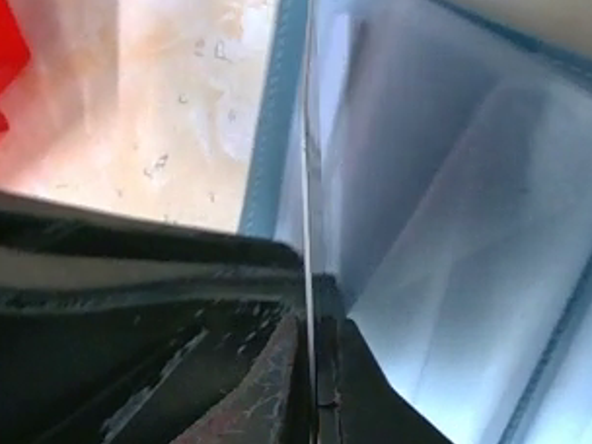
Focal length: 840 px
Which is at a greater distance from the camera, the point at <133, 209> or the thin leaf @ <308, 191>? Answer in JSON.

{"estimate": "point at <133, 209>"}

How far off is the point at <254, 328> from whoever took this picture? (in mm) No need to be exact. Answer in JSON.

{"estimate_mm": 164}

Depth reading at the point at <563, 86>? (in mm) No need to be exact. Answer in JSON.

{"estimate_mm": 152}

Camera-to-point at <573, 359> range? (in mm) No need to be exact. Answer in JSON.

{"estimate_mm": 164}

What is the distance between the camera and the point at <468, 37>? (in mm) No need to be exact. Answer in JSON.

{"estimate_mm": 162}

Camera distance of the point at <252, 41>? (in mm) No need to be exact. Answer in JSON.

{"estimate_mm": 199}

Does the point at <197, 180> sit beyond the 500 millimetres mark from the camera? Answer in JSON.

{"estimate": false}

Taking depth into account, what's the distance between the thin leaf @ <308, 191> and the point at <197, 180>? (in mm) No need to be exact. Answer in JSON.

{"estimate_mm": 38}

